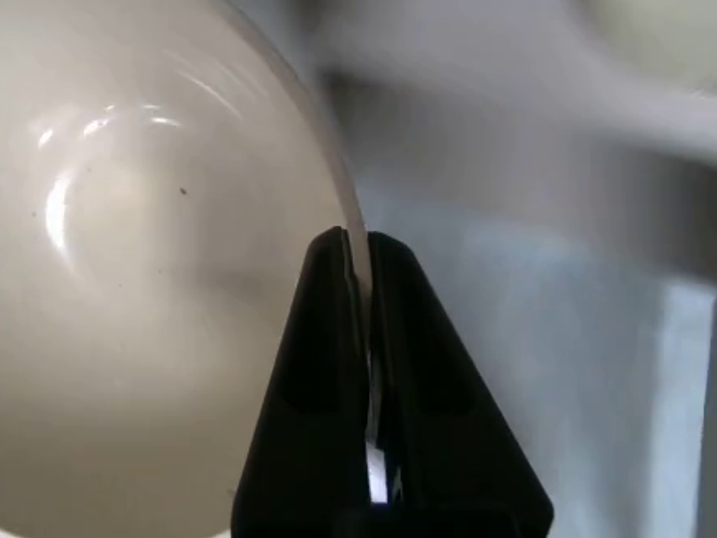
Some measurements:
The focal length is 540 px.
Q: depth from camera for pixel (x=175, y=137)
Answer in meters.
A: Its depth is about 0.159 meters.
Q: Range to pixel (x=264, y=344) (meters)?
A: 0.163 meters, roughly.
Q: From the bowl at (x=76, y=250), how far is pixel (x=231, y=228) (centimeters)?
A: Straight line: 5.4 centimeters.
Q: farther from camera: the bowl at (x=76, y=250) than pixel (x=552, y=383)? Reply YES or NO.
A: NO
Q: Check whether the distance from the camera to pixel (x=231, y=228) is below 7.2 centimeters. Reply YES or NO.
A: NO
